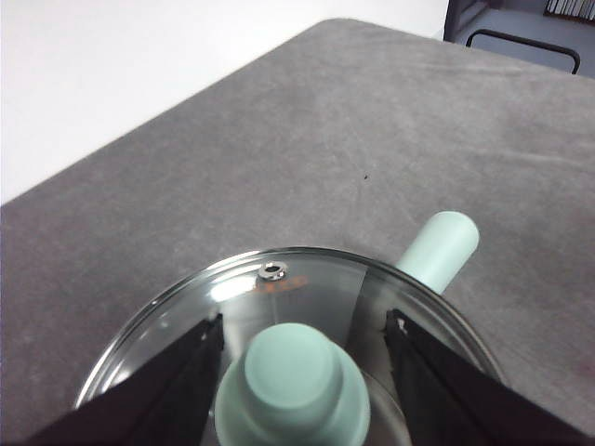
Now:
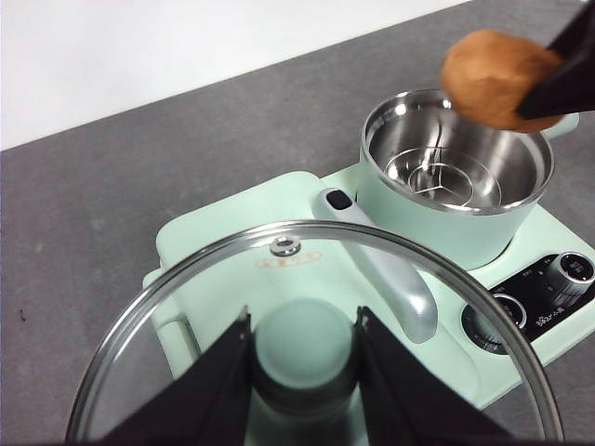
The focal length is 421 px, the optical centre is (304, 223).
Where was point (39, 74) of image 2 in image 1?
out of view
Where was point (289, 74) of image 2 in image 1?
[30, 217]
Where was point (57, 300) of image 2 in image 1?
out of view
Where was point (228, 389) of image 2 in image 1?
on the gripper
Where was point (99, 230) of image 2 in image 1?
out of view
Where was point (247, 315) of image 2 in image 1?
on the gripper
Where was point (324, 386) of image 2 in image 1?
moved
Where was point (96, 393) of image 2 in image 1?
moved
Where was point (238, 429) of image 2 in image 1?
on the gripper
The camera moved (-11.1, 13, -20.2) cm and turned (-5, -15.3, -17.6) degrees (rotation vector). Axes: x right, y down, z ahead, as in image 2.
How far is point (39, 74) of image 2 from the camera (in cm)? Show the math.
In image 1: out of view, so can't triangulate
Depth ~ 53.4 cm
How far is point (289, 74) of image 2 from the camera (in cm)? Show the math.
In image 1: (30, 217)
Lens distortion: small
With the camera's turn undone = (30, 217) rotated by (5, 15.3, 17.6) degrees = (183, 125)
Shift in x = 183 - 289 = -106 px
Pixels from centre = 183 - 304 = -121 px
Depth = (focal length * move right - pixels from centre * move ahead) / shift = (421 * (-11.1) - (-121) * (-20.2)) / (-106) = (-4673.1 - 2444.2) / (-106) = -7117.3 / (-106) = 67.1 cm
